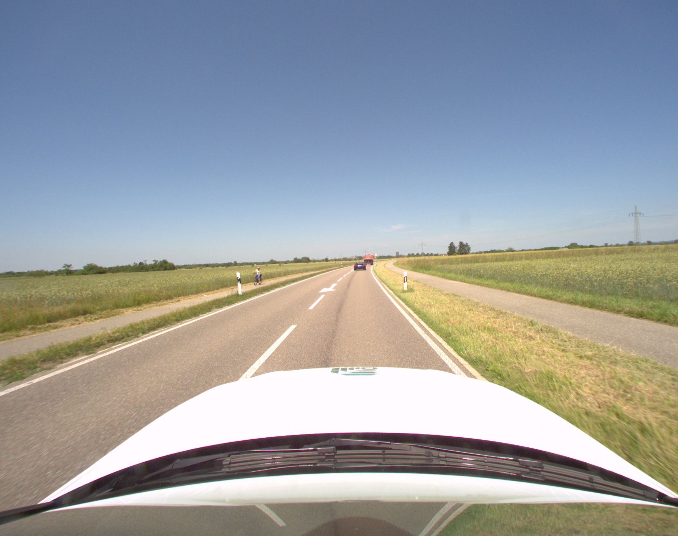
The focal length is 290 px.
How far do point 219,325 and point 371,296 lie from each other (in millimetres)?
6457

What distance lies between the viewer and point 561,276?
44.5 ft

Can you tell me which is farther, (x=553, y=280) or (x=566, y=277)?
(x=553, y=280)

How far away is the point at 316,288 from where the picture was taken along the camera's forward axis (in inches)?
621

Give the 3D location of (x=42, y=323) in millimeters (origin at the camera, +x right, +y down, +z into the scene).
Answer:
(-10674, 1962, 10828)

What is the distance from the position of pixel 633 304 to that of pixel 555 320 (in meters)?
2.63

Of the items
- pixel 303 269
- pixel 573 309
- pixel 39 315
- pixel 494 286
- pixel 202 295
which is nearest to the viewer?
pixel 573 309

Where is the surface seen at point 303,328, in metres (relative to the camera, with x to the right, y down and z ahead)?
(-0.78, 1.34, 6.52)

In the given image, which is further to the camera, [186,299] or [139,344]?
[186,299]

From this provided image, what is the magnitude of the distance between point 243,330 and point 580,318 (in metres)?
8.36

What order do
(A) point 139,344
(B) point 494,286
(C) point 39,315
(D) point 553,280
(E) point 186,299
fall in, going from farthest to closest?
(E) point 186,299
(B) point 494,286
(D) point 553,280
(C) point 39,315
(A) point 139,344

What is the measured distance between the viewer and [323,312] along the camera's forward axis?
8.49m

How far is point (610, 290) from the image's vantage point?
9.51 meters

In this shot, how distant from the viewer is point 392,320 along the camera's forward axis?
23.1ft

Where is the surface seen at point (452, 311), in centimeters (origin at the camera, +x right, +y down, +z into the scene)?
(314, 118, 784)

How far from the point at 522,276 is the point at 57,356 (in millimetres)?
17688

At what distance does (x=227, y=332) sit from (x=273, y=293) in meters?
7.49

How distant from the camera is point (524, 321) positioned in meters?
6.70

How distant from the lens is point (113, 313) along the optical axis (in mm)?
12938

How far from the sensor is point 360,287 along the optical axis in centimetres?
1569

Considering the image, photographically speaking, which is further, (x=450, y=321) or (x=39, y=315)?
(x=39, y=315)

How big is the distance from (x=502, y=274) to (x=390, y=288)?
7.72 metres

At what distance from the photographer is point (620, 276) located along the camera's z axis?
10.0 metres
